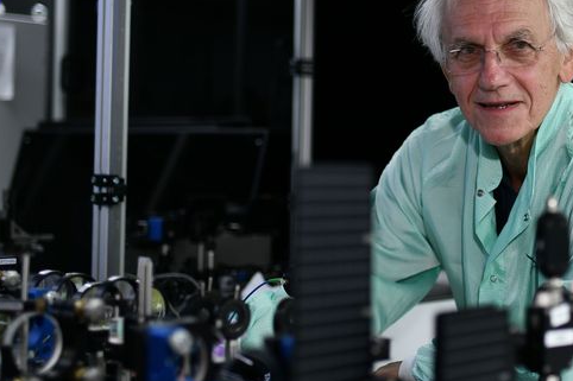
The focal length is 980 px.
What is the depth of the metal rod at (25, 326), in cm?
110.8
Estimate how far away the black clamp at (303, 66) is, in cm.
301.8
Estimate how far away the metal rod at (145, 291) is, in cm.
129.8
